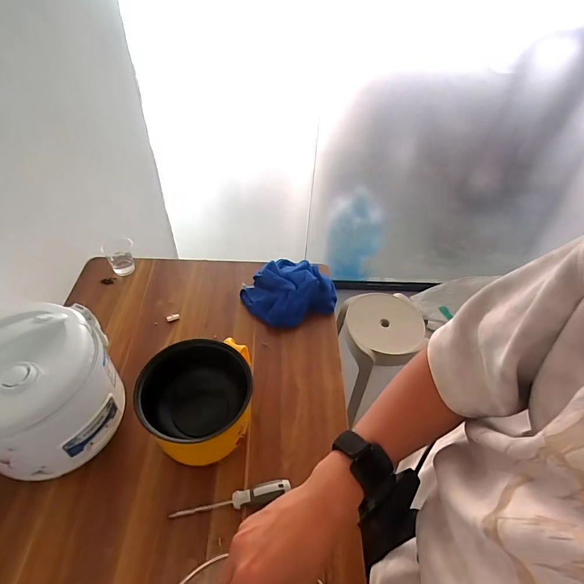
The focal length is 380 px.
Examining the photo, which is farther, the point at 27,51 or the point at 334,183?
the point at 334,183

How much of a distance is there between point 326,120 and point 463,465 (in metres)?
1.145

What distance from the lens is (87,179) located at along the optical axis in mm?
1454

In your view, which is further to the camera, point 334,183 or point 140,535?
point 334,183

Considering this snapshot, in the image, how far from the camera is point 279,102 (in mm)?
1135

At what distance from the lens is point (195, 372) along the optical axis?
648mm

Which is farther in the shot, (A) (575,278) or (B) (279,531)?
(B) (279,531)

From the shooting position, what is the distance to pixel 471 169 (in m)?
1.571

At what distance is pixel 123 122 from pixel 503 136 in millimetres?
1404

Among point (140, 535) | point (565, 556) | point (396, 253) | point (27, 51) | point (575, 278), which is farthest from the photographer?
point (396, 253)

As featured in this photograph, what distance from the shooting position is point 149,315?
2.748 ft

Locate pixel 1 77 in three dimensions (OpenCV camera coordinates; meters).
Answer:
(-0.860, -0.636, 1.116)

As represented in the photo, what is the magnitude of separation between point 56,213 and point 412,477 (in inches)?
63.81

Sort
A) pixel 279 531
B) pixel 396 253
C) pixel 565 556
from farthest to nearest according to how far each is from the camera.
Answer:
pixel 396 253 > pixel 279 531 > pixel 565 556

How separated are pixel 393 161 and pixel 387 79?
1.294 feet

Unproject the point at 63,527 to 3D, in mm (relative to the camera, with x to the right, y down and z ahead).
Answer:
(-338, 348, 557)

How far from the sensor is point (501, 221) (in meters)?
1.790

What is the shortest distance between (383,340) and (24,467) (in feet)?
3.103

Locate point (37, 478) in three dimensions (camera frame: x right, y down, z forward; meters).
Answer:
(-0.380, 0.278, 0.561)

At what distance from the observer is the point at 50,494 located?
1.903ft

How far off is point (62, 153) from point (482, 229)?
1811 millimetres

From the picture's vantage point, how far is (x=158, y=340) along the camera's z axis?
0.812m

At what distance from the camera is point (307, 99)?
3.673 ft
